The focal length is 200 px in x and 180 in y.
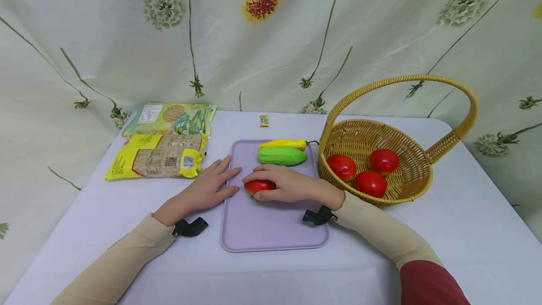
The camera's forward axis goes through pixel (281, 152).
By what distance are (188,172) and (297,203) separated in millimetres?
260

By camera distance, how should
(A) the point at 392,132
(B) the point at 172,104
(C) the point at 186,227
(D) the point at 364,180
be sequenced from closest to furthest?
(C) the point at 186,227
(D) the point at 364,180
(A) the point at 392,132
(B) the point at 172,104

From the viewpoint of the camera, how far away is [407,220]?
18.71 inches

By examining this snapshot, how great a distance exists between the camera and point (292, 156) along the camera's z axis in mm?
498

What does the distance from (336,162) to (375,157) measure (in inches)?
4.06

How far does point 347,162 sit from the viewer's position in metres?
0.474

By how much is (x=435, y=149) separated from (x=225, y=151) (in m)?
0.492

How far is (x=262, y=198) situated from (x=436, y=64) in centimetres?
55.3

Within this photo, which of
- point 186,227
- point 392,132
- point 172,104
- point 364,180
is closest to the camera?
point 186,227

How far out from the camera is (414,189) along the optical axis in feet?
1.466

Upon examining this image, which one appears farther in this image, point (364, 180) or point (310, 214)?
point (364, 180)

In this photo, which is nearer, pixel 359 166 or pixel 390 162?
pixel 390 162

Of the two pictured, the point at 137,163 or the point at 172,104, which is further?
the point at 172,104

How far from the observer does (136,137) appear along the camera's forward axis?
0.507 m

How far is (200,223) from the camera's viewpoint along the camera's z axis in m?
0.404

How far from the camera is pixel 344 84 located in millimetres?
562

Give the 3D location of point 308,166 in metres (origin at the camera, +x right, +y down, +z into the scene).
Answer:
(0.070, 0.039, 0.526)

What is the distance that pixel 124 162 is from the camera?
46.0 centimetres

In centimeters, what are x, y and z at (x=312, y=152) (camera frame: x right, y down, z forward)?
(8.4, -0.2, 55.3)

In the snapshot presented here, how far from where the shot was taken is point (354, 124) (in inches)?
21.69

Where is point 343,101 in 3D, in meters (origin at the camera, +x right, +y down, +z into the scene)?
(0.106, -0.097, 0.349)

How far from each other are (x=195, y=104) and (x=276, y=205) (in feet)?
1.339

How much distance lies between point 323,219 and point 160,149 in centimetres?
41.0
